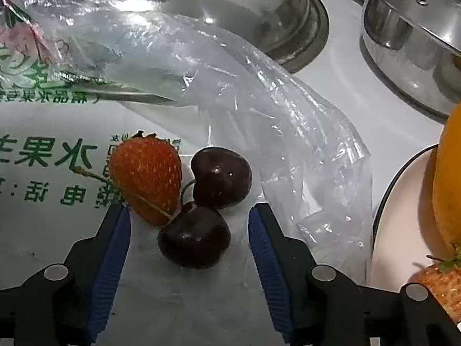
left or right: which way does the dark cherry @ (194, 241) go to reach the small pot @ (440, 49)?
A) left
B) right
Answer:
B) right
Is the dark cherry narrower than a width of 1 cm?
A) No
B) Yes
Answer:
A) No
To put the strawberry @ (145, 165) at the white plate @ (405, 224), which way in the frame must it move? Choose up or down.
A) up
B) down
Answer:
B) down
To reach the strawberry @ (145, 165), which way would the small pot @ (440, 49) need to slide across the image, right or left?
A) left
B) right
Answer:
A) left
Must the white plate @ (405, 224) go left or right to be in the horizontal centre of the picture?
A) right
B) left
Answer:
B) left
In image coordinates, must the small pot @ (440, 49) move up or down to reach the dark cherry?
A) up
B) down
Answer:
B) down
